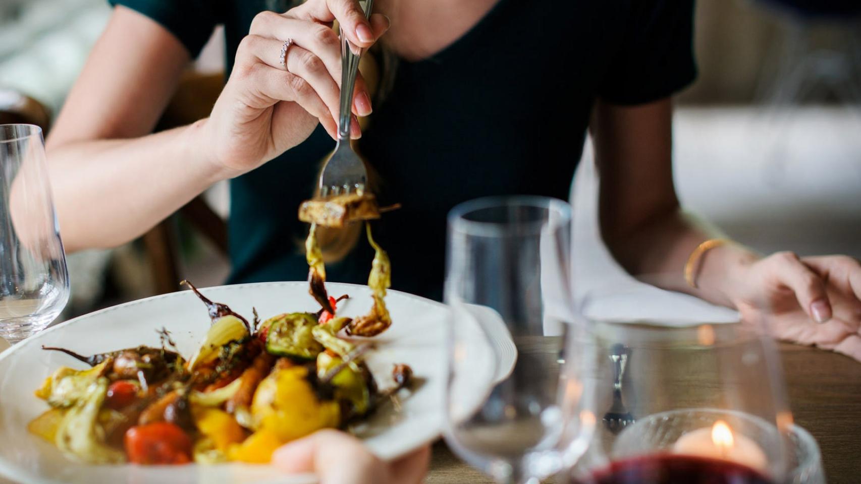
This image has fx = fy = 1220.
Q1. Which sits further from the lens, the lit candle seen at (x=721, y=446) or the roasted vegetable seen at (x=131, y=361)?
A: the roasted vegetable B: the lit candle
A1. A

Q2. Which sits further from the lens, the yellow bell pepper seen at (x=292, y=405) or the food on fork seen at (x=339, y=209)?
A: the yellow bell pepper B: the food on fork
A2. B

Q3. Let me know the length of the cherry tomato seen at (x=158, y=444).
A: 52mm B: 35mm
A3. B

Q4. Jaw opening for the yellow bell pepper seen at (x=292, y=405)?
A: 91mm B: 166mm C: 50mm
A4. C

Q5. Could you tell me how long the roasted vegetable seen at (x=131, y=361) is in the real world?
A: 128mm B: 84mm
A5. B

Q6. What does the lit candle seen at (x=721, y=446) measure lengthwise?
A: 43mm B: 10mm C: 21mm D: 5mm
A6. A

